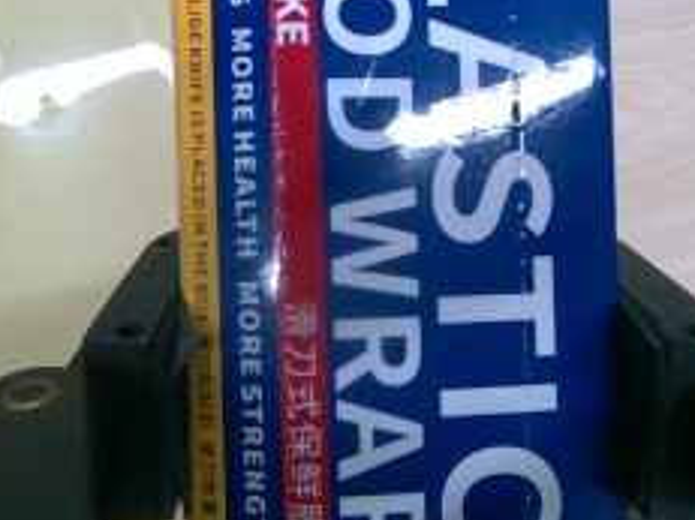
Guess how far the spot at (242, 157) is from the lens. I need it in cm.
7.9

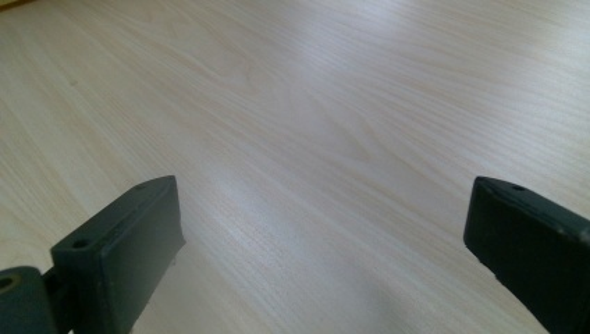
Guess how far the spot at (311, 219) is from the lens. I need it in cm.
16.0

